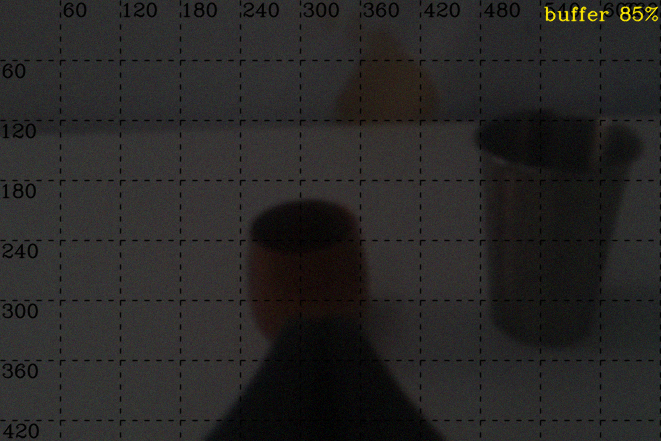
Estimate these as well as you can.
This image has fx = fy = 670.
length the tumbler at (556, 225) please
14.3 cm
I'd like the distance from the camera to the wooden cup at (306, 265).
38.3 cm
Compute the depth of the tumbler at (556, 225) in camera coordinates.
35.7 cm
